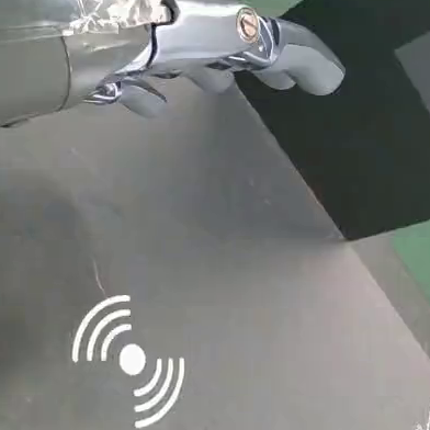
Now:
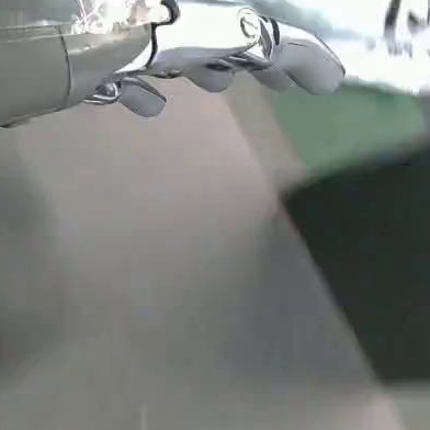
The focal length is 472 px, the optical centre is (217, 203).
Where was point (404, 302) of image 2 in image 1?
[354, 139]
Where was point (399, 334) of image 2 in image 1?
[354, 174]
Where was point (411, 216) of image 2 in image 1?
[348, 43]
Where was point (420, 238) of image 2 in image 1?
[360, 65]
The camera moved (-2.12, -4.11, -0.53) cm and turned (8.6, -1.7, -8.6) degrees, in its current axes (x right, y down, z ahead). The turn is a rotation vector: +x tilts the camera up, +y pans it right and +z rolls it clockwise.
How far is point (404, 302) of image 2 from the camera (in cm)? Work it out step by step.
Match in image 1: (354, 139)
Lens distortion: small
Without the rotation = (354, 139) rotated by (-8.6, 1.7, 8.6) degrees = (371, 232)
Parallax in y = 232 - 302 = -70 px
Pixels from centre = 232 - 203 = 29 px
Depth = (focal length × move down - pixels from centre × move ahead) / parallax = (472 × (-4.11) - 29 × (-0.53)) / (-70) = (-1939.92 - (-15.37)) / (-70) = -1924.55 / (-70) = 27.5 cm
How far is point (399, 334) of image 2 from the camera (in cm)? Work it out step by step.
Match in image 1: (354, 174)
Lens distortion: small
Without the rotation = (354, 174) rotated by (-8.6, 1.7, 8.6) degrees = (368, 267)
Parallax in y = 267 - 334 = -67 px
Pixels from centre = 267 - 203 = 64 px
Depth = (focal length × move down - pixels from centre × move ahead) / parallax = (472 × (-4.11) - 64 × (-0.53)) / (-67) = (-1939.92 - (-33.92)) / (-67) = -1906 / (-67) = 28.4 cm
